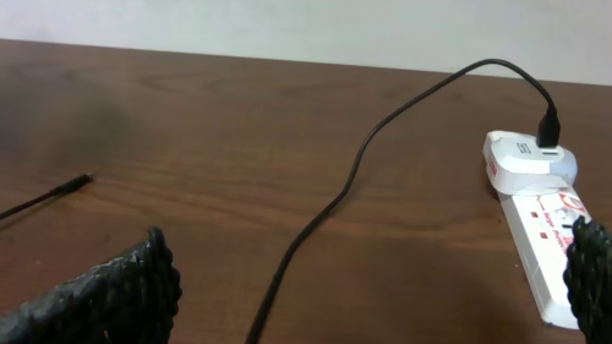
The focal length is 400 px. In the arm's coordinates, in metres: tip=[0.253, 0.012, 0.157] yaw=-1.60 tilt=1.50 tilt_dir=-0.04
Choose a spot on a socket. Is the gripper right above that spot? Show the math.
Socket: pixel (545, 244)
Spot straight below the gripper: below the picture
Gap right in the picture ≈ 0.139 m
Gap up in the picture ≈ 0.146 m
Picture right, in the arm's axes = (cos(yaw), sin(yaw)) = (cos(-1.60), sin(-1.60)) = (-0.029, -1.000)
Picture up, in the arm's axes = (-sin(yaw), cos(yaw)) = (1.000, -0.029)
Move = gap right × picture right + gap up × picture up = 0.139 × (-0.029, -1.000) + 0.146 × (1.000, -0.029) = (0.142, -0.143) m
Goal = tip + move = (0.253, 0.012) + (0.142, -0.143) = (0.395, -0.131) m
Length of the move = √(0.142² + (-0.143)²) = 0.202 m
Lined up (within 0.02 m)? 0.202 ≥ 0.02, so no
